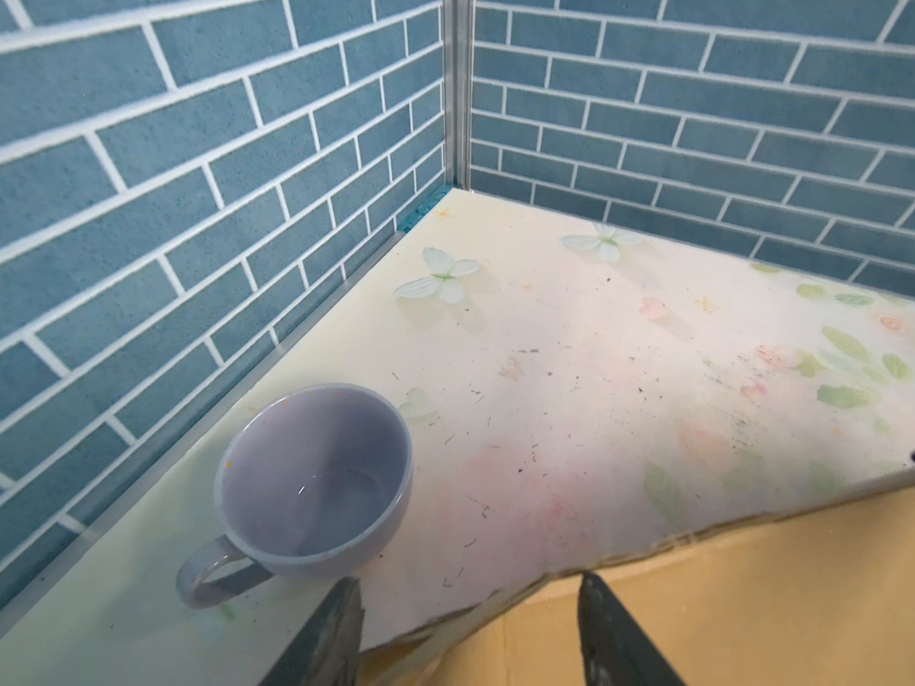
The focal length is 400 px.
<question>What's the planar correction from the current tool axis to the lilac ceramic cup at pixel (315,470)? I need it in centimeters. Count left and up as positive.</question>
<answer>+11.9, -13.1</answer>
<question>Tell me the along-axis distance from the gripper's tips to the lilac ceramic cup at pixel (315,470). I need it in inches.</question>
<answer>7.1</answer>
